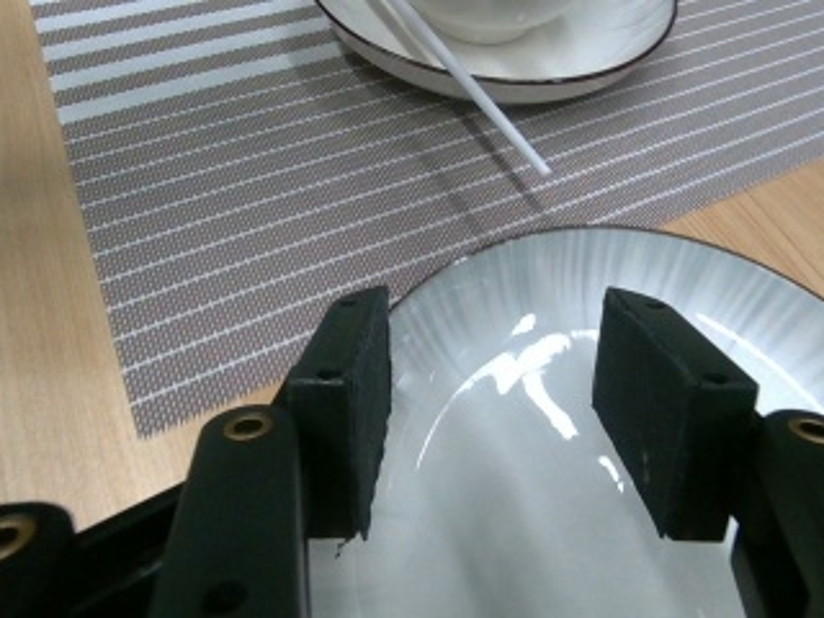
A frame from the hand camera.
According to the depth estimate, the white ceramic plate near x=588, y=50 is 28 centimeters from the camera.
